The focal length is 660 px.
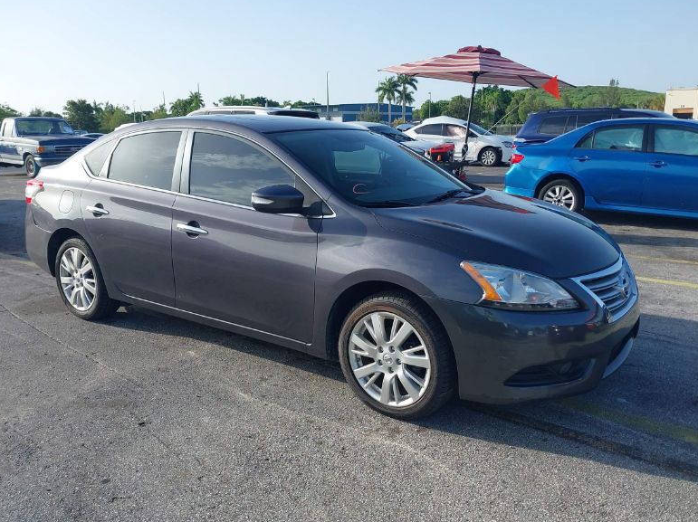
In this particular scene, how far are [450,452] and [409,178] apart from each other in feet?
6.57

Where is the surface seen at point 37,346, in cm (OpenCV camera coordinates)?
(-229, 63, 483)

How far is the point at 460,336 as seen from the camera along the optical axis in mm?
3337

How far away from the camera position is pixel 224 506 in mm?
2845

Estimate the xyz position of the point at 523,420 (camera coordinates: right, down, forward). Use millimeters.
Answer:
(956, 872, 3609)

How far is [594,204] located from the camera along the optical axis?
31.5 ft

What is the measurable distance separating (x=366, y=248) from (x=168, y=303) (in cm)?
174

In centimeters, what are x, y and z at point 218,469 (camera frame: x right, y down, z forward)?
(-62, 99, 313)

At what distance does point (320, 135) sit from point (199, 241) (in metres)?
1.12

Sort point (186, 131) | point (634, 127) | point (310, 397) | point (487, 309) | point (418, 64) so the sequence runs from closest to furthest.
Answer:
point (487, 309), point (310, 397), point (186, 131), point (634, 127), point (418, 64)

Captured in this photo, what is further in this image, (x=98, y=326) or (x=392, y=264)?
(x=98, y=326)

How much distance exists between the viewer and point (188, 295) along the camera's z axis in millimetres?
4473

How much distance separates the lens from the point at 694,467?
122 inches

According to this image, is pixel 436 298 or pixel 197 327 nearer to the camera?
pixel 436 298

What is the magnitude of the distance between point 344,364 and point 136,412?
3.99 feet

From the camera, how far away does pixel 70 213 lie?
5230 millimetres

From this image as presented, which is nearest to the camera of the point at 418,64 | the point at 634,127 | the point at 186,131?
the point at 186,131

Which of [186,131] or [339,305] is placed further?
[186,131]

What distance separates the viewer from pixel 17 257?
8035 mm

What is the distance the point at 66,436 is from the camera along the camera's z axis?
3487 millimetres

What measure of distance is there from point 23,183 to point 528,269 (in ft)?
58.0

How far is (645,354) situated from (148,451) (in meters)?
3.25

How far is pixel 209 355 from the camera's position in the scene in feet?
15.1
